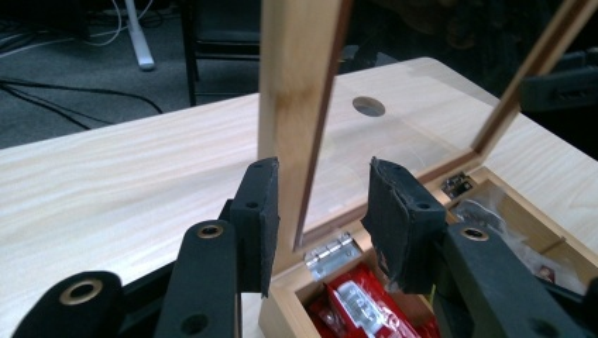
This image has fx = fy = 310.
### Give me the signed offset of the hinge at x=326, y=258 from the camera along each of the axes x right, y down, z forward, in millimeters.
(17, 57, 194)

